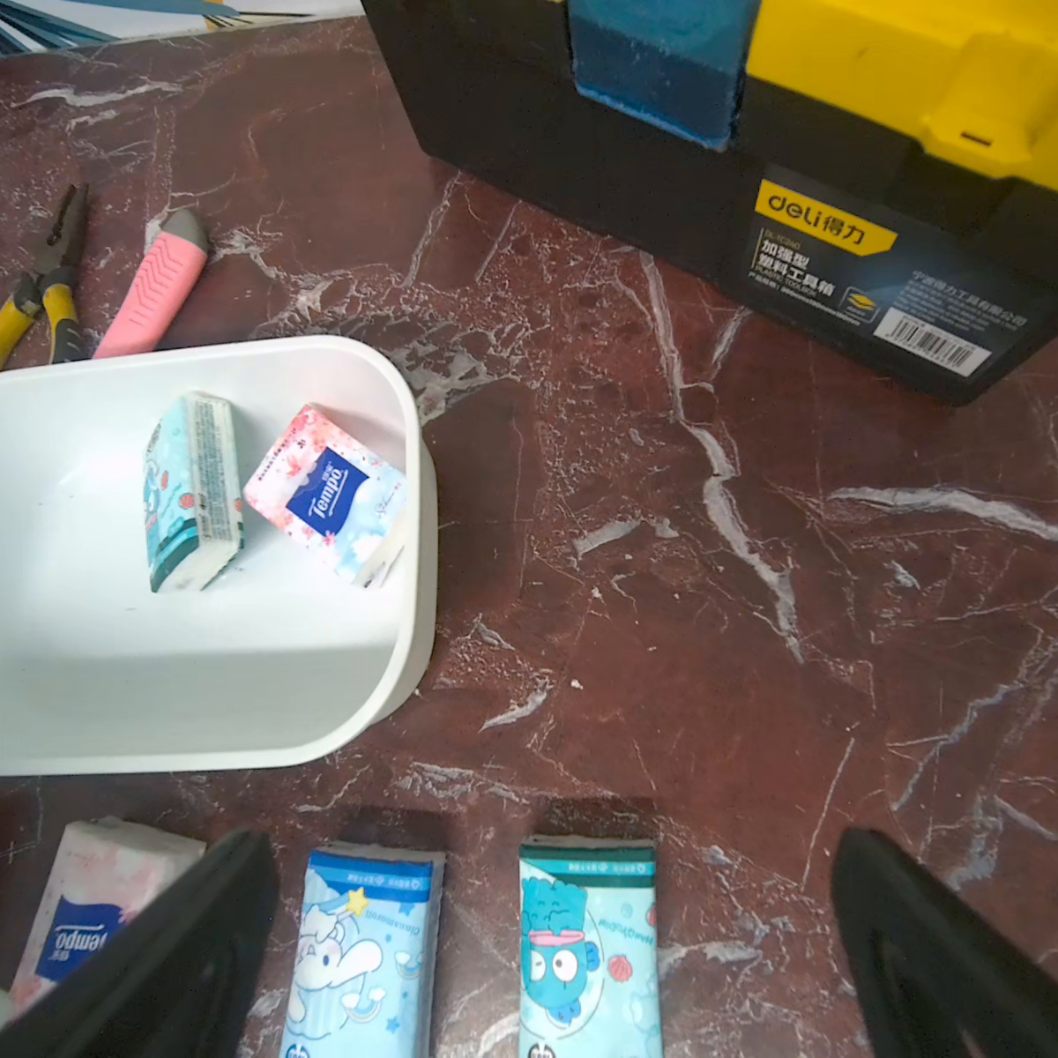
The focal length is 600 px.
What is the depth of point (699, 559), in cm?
28.0
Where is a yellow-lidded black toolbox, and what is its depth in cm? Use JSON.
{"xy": [932, 174], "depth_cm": 18.1}
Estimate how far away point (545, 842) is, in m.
0.241
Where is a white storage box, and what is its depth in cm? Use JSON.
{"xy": [21, 663], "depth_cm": 30.1}
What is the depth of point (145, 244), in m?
0.372
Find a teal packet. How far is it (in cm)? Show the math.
Pixel: (585, 901)
Endpoints: (520, 947), (656, 947)
Size in the image = 656 - 520 = 136 px
Actual size ~ 5.0 cm
Distance from the camera = focal length * actual size / size in the image = 600 * 5.0 / 136 = 22.1 cm
